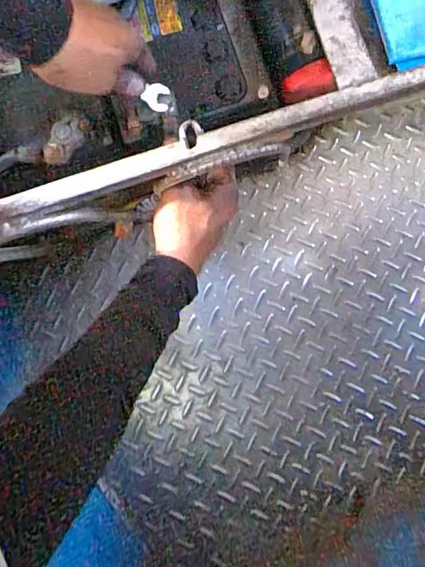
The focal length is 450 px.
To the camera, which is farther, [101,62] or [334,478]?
[334,478]

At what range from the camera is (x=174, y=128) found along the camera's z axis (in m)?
0.44

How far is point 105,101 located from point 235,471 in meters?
0.50

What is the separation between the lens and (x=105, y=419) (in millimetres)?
408

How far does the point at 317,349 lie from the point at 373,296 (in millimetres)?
106

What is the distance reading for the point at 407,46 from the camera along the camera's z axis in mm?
376

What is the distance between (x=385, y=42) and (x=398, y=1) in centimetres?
5.2

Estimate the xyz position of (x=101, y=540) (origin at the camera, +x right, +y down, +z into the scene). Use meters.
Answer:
(-0.118, 0.284, 0.667)

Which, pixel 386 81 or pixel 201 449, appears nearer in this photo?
pixel 386 81

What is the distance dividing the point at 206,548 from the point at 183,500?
0.211ft

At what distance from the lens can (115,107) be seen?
1.436 feet

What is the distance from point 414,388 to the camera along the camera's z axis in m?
0.62

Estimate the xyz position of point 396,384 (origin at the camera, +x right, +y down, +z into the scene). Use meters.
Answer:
(0.251, 0.128, 0.624)

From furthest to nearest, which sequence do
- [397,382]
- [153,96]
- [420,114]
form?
[397,382]
[420,114]
[153,96]

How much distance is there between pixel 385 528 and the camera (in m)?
0.61

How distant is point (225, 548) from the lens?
2.260 feet

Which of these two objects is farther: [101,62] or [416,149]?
[416,149]

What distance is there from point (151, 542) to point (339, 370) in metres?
0.30

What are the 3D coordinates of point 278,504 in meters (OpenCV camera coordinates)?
(0.095, 0.269, 0.669)

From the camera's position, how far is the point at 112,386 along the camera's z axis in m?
0.42

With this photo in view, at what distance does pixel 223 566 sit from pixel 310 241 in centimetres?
42.2

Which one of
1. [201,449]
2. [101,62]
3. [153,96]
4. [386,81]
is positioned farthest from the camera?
[201,449]

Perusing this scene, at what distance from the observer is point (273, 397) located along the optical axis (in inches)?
26.13
